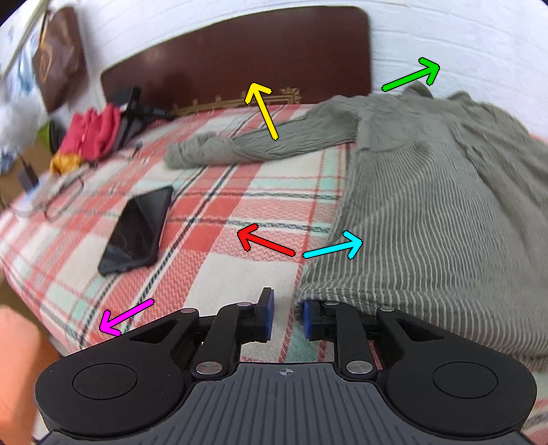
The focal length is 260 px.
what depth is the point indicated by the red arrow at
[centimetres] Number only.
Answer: 21.7
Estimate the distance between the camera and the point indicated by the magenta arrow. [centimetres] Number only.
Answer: 15.2
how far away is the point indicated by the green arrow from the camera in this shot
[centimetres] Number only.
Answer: 40.3
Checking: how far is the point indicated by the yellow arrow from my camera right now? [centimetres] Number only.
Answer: 52.6
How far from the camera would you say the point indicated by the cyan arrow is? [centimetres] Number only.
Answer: 18.3
